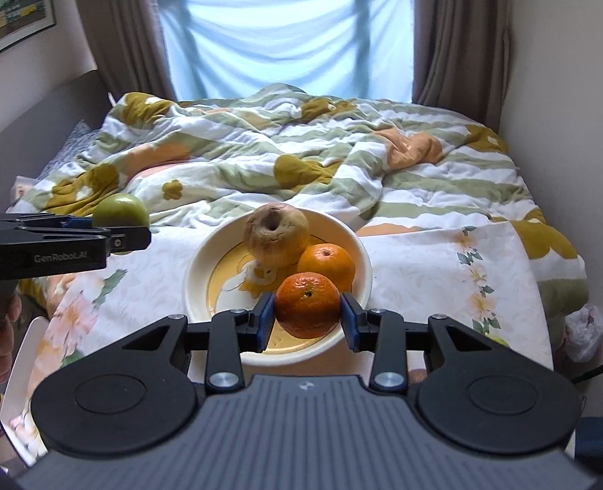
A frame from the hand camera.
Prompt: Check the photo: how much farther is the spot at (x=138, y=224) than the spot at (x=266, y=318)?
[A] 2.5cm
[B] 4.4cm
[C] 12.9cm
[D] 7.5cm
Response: [D] 7.5cm

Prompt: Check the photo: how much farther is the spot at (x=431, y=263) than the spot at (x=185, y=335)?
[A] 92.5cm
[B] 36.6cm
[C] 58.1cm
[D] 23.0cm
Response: [D] 23.0cm

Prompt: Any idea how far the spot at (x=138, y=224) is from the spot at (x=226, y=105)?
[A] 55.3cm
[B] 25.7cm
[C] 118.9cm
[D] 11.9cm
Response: [C] 118.9cm

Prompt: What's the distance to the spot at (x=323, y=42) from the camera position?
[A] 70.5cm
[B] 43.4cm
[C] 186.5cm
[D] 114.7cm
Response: [D] 114.7cm

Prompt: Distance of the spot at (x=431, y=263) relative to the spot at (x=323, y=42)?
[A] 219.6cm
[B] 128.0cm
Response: [B] 128.0cm

